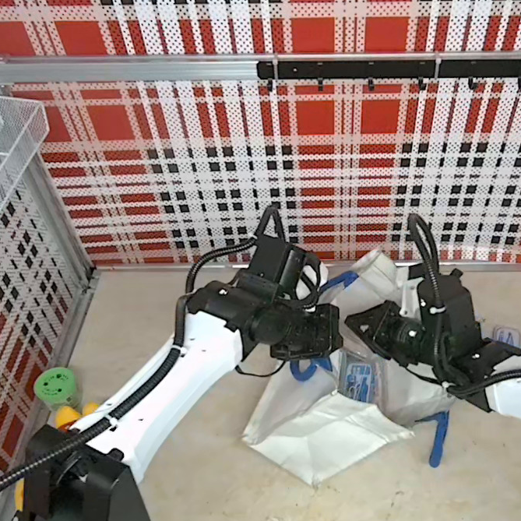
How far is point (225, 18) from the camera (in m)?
0.87
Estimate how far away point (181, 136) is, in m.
1.03
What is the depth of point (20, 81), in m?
0.94
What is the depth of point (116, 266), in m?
1.27
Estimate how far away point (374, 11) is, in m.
0.86
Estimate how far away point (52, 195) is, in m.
1.10
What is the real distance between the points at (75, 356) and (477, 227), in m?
0.86
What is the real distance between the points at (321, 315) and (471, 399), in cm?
21.8
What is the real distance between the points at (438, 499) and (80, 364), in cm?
70.8
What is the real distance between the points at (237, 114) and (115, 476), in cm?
73.7
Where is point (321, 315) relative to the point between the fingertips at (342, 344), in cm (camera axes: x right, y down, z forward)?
-2.9, -4.2, -9.3
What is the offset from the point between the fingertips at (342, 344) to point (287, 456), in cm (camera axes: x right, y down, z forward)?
-8.5, 17.9, 5.6
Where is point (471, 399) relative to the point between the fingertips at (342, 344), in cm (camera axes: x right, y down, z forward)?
15.3, 6.0, -15.5
